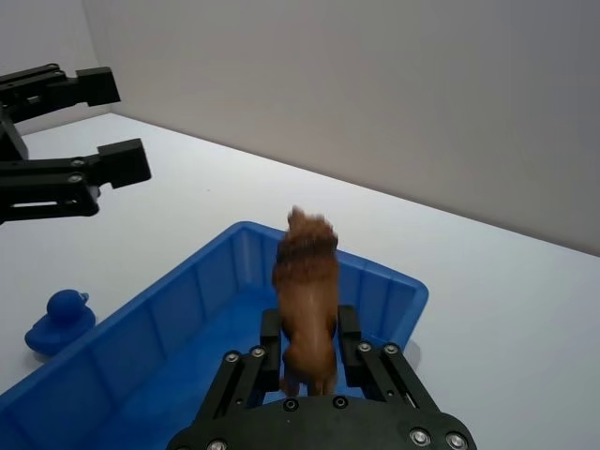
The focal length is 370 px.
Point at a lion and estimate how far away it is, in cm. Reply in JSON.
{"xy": [307, 299], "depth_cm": 16.4}
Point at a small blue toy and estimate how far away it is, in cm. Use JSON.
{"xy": [59, 322], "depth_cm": 30.0}
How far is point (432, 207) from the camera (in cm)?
50.2
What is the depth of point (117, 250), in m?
0.428
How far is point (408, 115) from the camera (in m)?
0.466
